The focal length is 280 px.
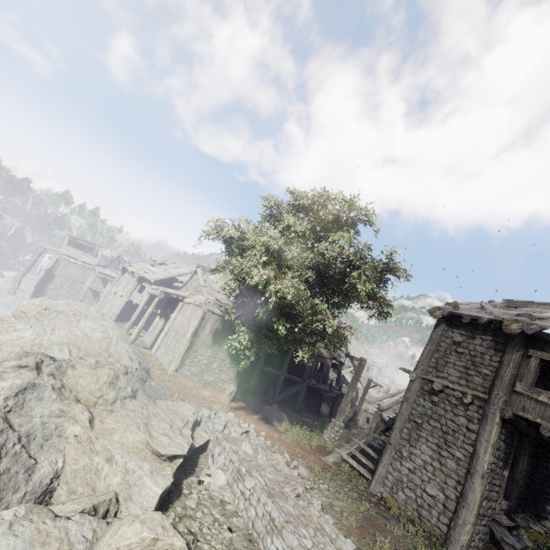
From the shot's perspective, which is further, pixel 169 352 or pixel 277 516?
pixel 169 352

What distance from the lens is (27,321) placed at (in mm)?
15383

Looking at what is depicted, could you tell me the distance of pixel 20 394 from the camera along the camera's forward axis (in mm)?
6883

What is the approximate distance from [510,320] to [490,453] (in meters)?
4.30

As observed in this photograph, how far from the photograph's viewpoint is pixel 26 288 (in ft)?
118

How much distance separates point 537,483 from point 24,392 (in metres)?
17.9

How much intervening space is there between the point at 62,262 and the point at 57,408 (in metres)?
41.5

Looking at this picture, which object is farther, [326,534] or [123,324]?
[123,324]

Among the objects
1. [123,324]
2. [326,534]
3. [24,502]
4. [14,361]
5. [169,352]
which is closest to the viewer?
[24,502]

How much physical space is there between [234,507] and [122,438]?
11.2 ft

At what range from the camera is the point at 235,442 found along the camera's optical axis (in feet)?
32.8

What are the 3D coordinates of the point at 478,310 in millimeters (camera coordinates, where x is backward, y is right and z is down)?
(-11742, 8678, 1523)

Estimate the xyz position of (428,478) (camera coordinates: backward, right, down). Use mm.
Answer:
(-9406, 5247, 6952)

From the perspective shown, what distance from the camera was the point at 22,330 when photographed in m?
13.9

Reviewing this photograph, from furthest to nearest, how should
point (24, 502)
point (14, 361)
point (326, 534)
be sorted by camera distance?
point (14, 361)
point (326, 534)
point (24, 502)

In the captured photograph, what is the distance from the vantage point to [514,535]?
9.21 metres

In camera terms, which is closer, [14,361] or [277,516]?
[277,516]

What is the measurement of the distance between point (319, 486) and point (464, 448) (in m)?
5.05

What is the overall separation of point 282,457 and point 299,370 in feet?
53.1

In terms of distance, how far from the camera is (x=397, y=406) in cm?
3281

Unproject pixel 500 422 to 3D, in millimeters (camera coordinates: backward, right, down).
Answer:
(-8898, 7299, 4769)

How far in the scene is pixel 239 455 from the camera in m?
8.80

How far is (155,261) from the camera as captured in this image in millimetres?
35938
